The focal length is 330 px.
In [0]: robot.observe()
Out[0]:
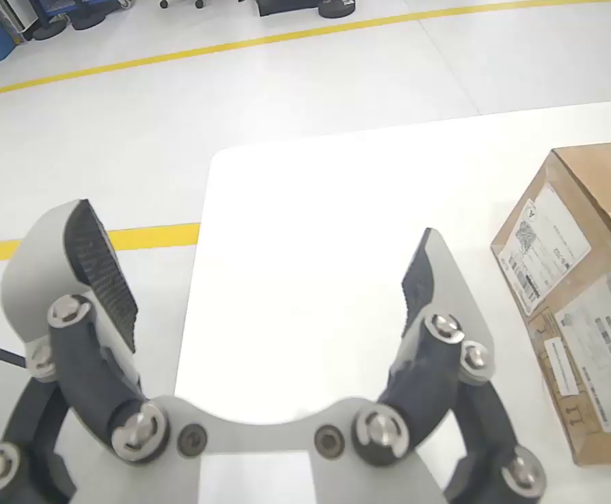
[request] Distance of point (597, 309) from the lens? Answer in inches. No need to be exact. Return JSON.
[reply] {"value_in": 11}
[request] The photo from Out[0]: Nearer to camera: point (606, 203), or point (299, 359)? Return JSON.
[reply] {"value": "point (606, 203)"}
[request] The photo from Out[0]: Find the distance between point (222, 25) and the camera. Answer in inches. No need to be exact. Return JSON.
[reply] {"value_in": 84}
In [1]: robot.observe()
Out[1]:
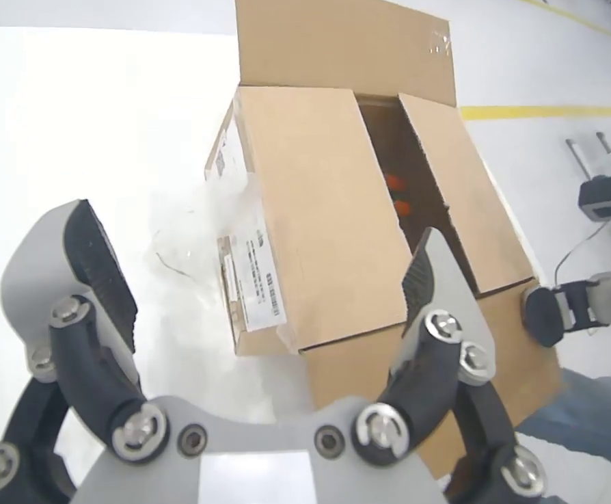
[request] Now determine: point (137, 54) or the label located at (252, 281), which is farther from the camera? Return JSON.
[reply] {"value": "point (137, 54)"}
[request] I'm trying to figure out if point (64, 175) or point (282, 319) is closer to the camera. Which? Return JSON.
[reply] {"value": "point (282, 319)"}
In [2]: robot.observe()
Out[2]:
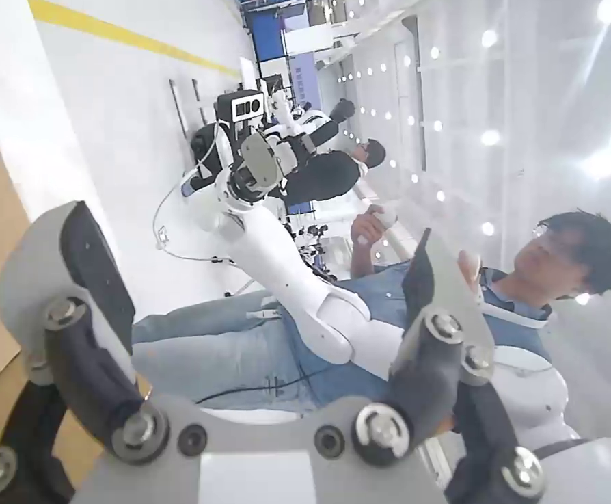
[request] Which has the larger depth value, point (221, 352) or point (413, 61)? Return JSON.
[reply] {"value": "point (413, 61)"}
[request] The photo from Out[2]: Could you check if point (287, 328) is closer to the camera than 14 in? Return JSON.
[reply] {"value": false}
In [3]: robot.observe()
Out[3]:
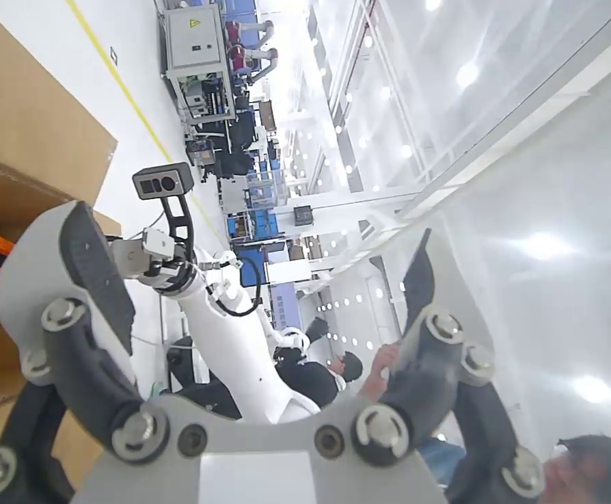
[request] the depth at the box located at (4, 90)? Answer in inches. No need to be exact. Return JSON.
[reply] {"value_in": 11}
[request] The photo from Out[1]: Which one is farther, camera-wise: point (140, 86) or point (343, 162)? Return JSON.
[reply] {"value": "point (140, 86)"}
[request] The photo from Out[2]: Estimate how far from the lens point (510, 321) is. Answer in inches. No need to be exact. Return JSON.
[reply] {"value_in": 34}
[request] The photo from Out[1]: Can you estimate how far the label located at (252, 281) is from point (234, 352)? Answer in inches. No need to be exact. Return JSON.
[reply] {"value_in": 5}
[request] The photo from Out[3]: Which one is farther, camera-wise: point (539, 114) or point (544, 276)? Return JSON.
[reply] {"value": "point (544, 276)"}
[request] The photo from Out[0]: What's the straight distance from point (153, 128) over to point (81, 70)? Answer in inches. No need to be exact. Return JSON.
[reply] {"value_in": 43}
